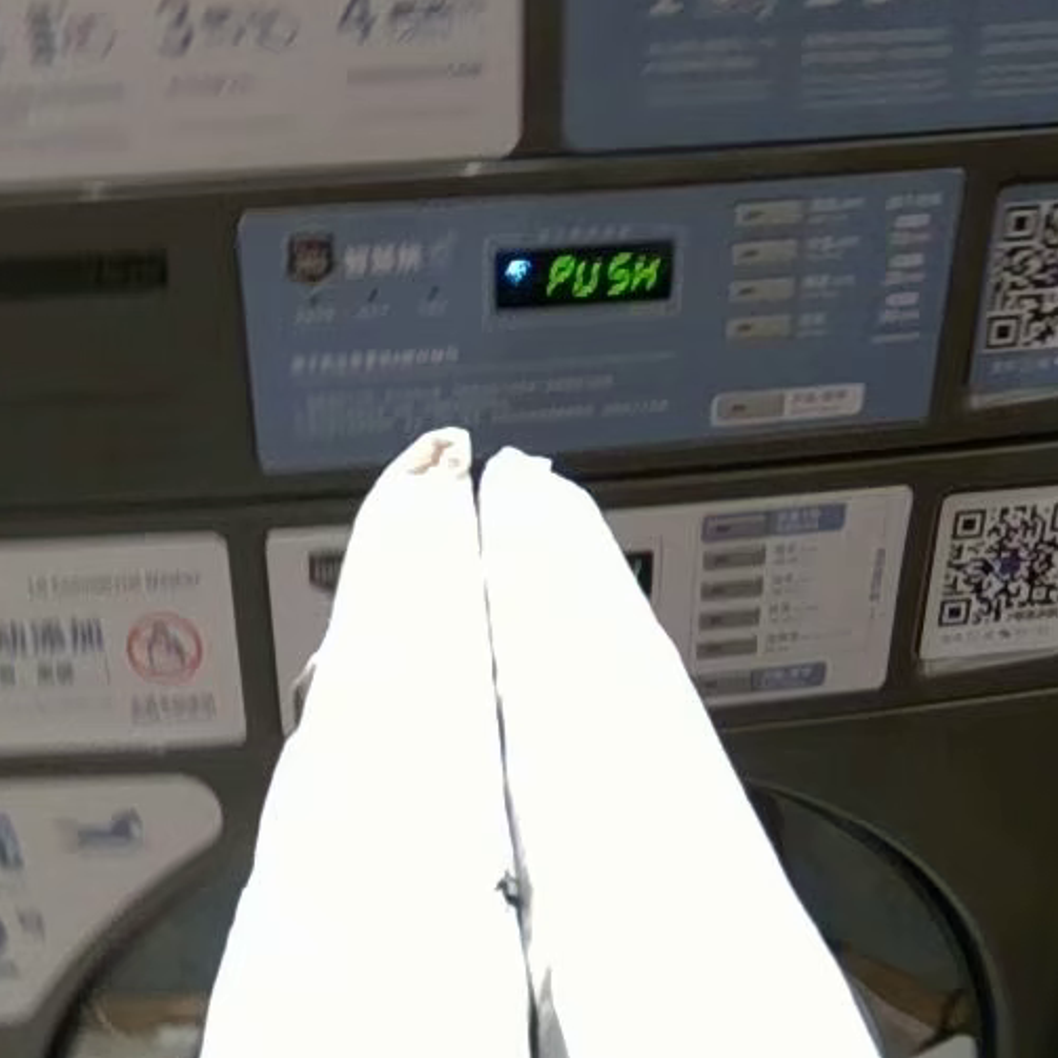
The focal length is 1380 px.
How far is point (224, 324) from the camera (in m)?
0.531
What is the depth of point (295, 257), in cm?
52.0
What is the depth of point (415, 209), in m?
0.513
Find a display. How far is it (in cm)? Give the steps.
Location: (547, 276)
Edges: (496, 279), (672, 270)
Size in the image = sqrt((672 - 496)^2 + (279 - 270)^2) = 176 px
Real size ≈ 6.8 cm
Distance = focal length * real size / size in the image = 1380 * 6.8 / 176 = 53.3 cm
